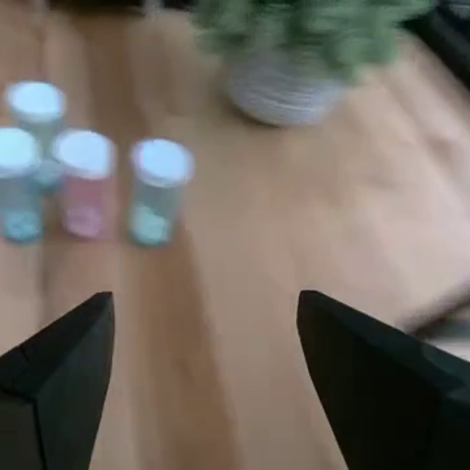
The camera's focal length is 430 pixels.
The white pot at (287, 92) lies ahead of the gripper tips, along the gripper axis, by nine inches.
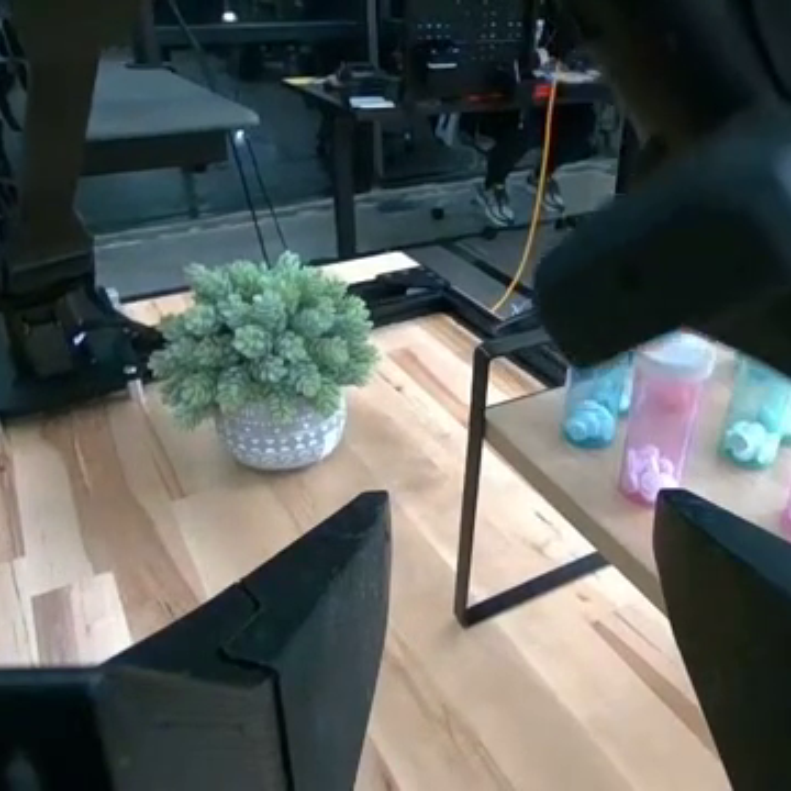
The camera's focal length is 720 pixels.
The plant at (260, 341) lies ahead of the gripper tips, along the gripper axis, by thirteen inches.
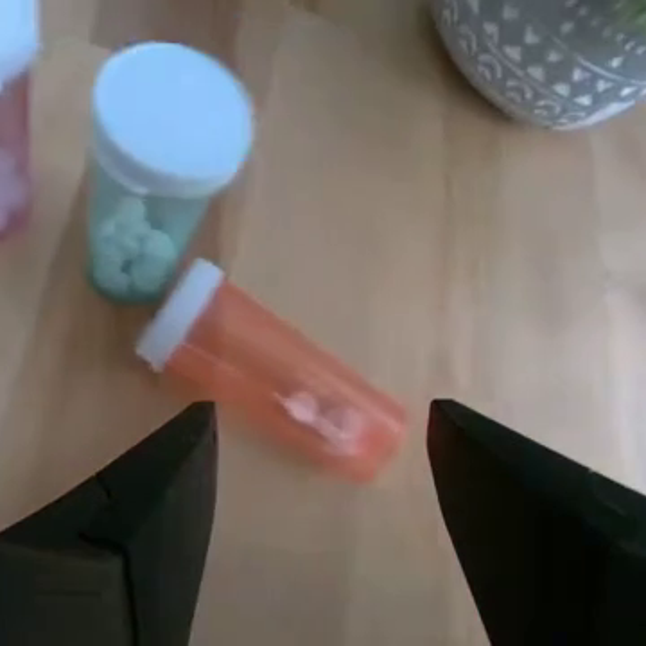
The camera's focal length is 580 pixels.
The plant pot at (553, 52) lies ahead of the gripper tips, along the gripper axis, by four inches.
